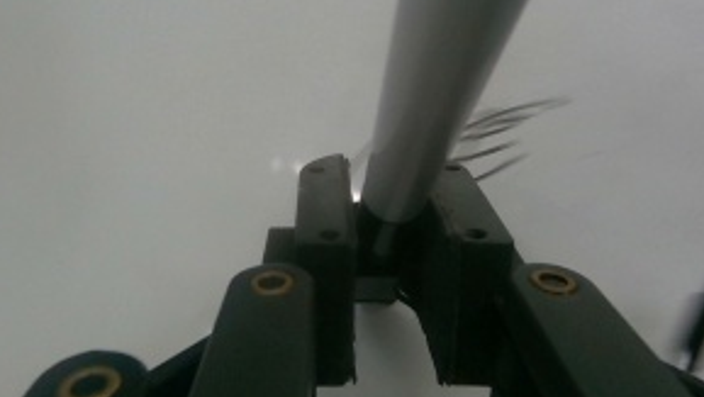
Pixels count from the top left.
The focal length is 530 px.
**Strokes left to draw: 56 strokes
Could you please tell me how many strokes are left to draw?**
There are 56 strokes left to draw.

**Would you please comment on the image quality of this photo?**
The photo is rather dim and soft, with low contrast and slightly blurry details.

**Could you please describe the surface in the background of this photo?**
The background is a plain, pale, smooth surface with a few dark streaks on it.

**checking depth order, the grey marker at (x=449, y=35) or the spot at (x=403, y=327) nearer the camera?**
grey marker at (x=449, y=35)

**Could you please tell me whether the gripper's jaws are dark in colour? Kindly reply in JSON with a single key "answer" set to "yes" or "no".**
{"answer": "yes"}

